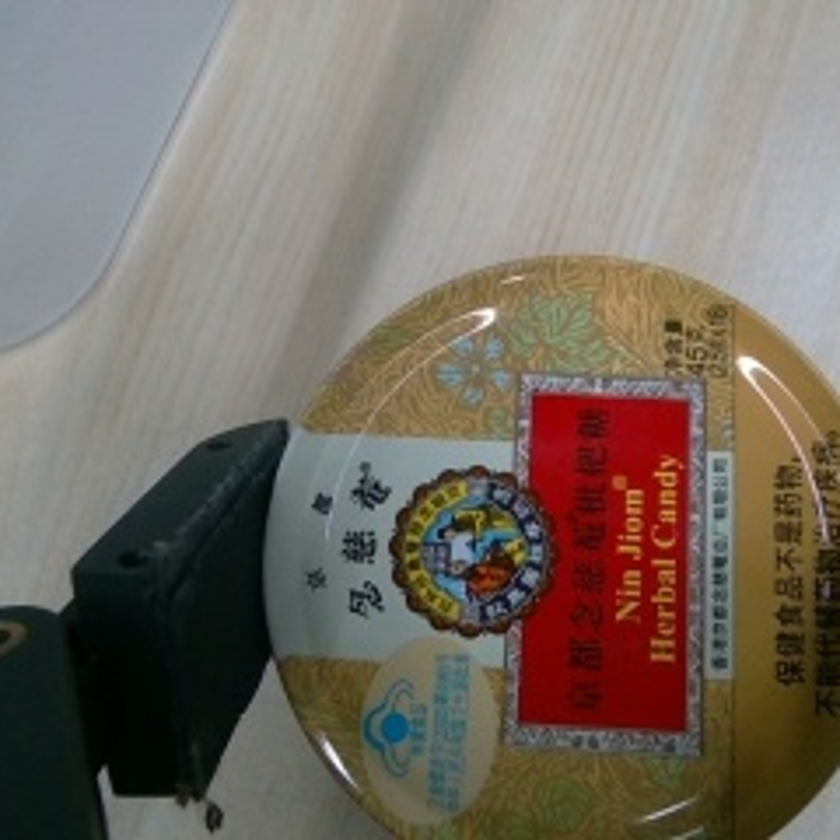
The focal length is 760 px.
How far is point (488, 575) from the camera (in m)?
0.080
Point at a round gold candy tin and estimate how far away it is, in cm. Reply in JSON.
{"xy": [582, 551], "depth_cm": 8.0}
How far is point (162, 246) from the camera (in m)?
0.137
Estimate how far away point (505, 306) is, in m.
0.083
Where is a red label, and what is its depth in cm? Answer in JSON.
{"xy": [607, 642], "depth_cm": 7.9}
